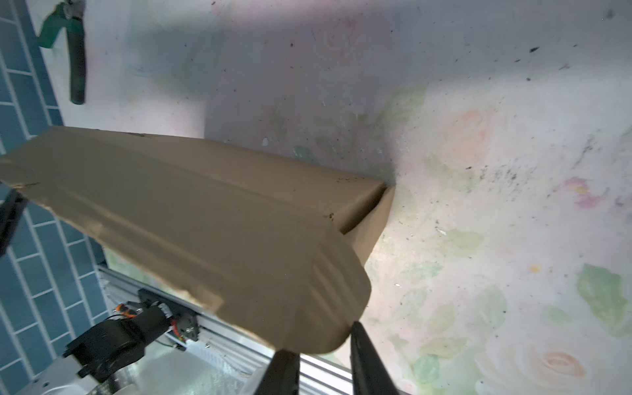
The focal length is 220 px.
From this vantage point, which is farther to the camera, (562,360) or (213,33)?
(213,33)

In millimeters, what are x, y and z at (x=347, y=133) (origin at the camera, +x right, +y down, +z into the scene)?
(28, -76, 245)

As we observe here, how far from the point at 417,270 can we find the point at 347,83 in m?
0.204

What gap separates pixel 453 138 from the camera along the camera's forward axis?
206mm

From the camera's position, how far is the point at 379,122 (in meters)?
0.229

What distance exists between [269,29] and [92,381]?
1.913 ft

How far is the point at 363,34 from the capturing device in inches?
8.48

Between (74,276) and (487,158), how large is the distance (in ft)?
3.065

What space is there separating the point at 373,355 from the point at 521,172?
21.0 cm

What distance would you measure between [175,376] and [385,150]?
0.767 m

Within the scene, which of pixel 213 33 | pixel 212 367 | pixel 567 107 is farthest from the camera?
pixel 212 367

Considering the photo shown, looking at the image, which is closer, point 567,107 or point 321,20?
point 567,107

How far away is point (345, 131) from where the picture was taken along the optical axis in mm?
246

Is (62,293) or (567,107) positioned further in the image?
(62,293)

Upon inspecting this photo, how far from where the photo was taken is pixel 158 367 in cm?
64.2

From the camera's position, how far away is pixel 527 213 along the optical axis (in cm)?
19.8

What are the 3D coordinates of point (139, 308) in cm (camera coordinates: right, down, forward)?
(-46.1, 23.9, 56.1)

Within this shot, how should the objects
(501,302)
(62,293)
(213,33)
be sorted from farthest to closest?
(62,293)
(213,33)
(501,302)

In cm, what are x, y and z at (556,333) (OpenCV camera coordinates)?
(22.4, 11.2, 21.1)

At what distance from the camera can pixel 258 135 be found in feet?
0.967

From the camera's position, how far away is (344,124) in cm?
24.4

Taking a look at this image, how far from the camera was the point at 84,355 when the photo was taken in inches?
15.38
